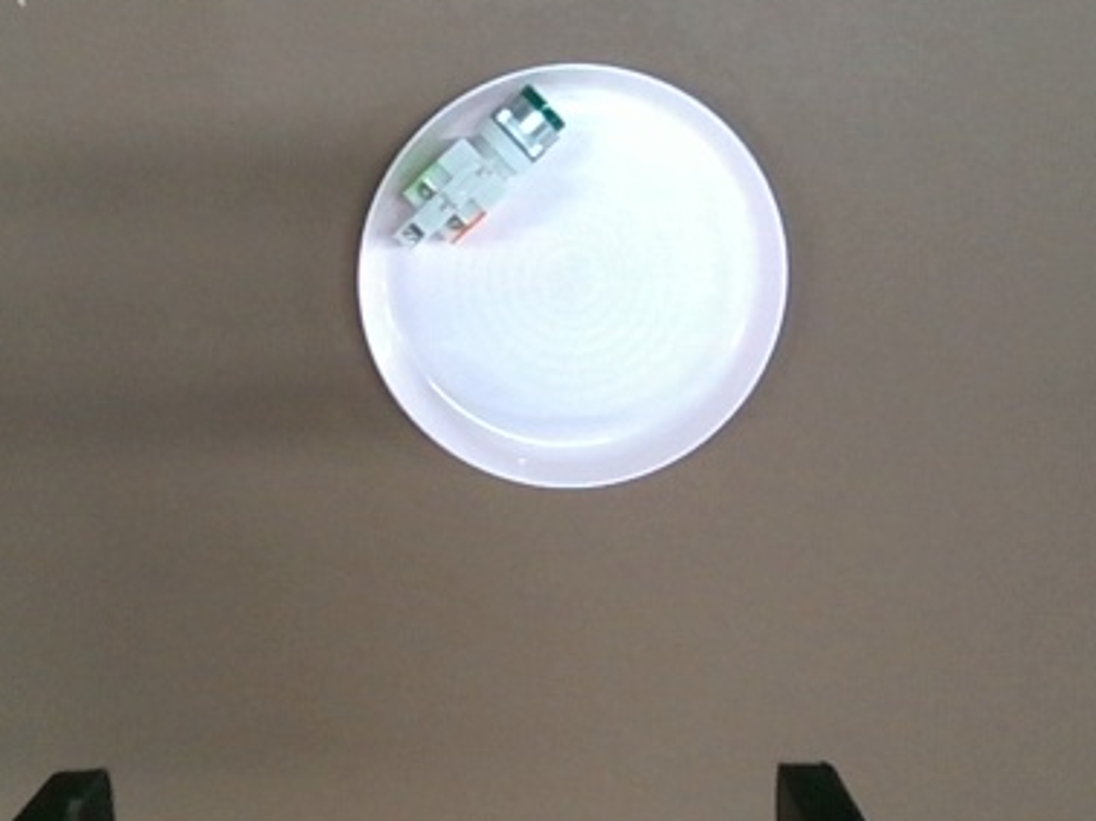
(1) What's the depth to the pink plate seen at <590, 303>, in cm?
Solution: 49.7 centimetres.
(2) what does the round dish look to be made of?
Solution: It looks like smooth, glossy plastic or a similar glazed material.
(3) Compared to 30 centimetres, is the pink plate seen at <590, 303> wider? Write 1 for yes and 0 for no.
Solution: 0
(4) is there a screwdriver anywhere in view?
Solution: No, no screwdriver visible.
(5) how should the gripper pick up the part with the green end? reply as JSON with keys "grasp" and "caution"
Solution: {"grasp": "close the jaws across the narrow width of its body, near the middle", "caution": "use light force and avoid hitting the raised rim next to it"}
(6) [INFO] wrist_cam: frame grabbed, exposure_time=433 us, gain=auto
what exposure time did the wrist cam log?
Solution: The wrist cam logged an exposure time of 433 us.
